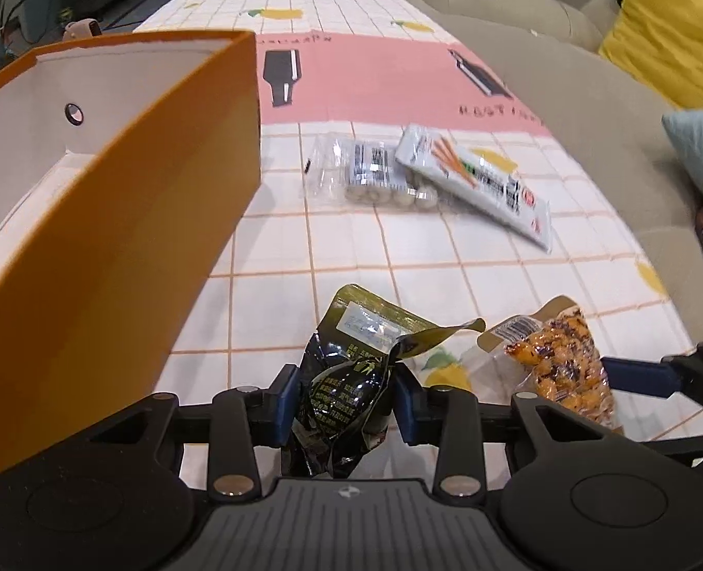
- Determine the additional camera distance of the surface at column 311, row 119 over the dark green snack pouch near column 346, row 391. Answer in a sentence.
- The extra depth of the surface at column 311, row 119 over the dark green snack pouch near column 346, row 391 is 19.8cm.
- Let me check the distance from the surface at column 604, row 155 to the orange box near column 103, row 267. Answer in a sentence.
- The distance from the surface at column 604, row 155 to the orange box near column 103, row 267 is 50.3cm.
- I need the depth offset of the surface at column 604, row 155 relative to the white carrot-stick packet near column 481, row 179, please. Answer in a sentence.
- Seen from the camera, the surface at column 604, row 155 lies further off than the white carrot-stick packet near column 481, row 179 by about 11.7cm.
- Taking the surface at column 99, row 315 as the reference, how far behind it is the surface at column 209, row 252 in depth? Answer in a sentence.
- From the camera, the surface at column 209, row 252 is more distant than the surface at column 99, row 315 by 9.0cm.
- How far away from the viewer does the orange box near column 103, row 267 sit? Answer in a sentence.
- In this image, the depth of the orange box near column 103, row 267 is roughly 11.5cm.
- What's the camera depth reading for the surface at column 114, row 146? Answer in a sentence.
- The photo places the surface at column 114, row 146 at a depth of 10.4cm.
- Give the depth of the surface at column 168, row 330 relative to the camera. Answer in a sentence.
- The surface at column 168, row 330 appears at a camera distance of 17.8cm.
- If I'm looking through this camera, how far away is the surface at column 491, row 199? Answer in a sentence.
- In camera coordinates, the surface at column 491, row 199 has a depth of 25.4cm.
